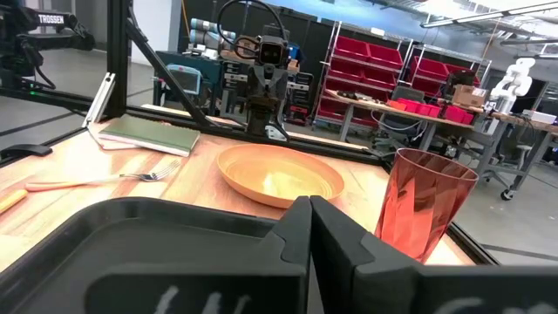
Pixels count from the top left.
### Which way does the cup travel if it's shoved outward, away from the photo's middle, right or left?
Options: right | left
right

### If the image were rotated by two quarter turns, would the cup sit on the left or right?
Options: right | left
left

